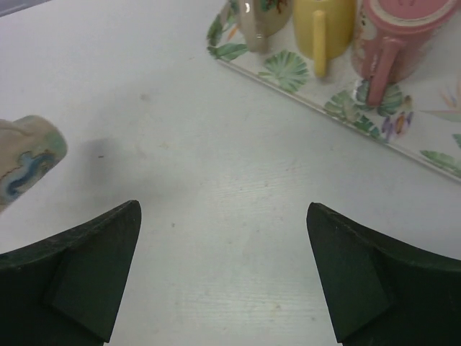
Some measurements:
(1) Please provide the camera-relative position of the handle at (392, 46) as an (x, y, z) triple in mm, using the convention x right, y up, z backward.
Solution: (163, 125, -280)
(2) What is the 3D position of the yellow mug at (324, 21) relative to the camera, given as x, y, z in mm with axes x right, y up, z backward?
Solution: (108, 170, -319)
